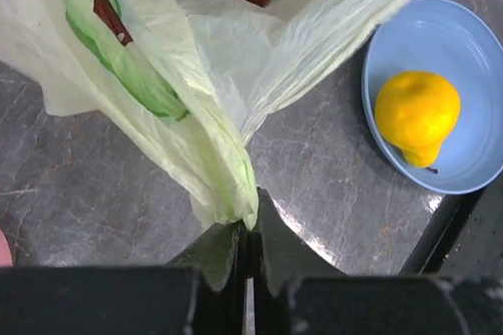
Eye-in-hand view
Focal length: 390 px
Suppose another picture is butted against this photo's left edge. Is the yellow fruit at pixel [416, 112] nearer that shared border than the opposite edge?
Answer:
No
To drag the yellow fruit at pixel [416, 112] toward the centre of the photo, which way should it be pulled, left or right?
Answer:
Left
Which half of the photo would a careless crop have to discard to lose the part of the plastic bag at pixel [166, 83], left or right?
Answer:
Left
